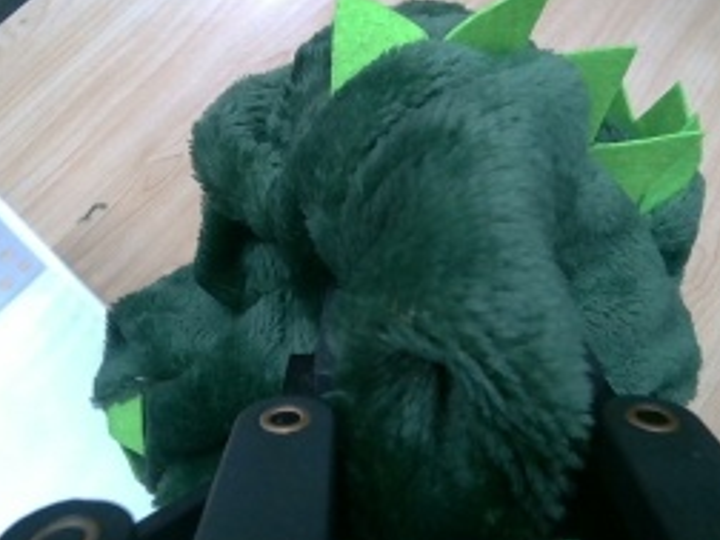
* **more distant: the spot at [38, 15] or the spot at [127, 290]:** the spot at [38, 15]
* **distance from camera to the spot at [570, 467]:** 7.0 centimetres
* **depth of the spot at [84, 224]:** 37.7 centimetres
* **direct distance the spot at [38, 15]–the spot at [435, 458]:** 48.4 centimetres
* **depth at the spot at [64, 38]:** 43.2 centimetres
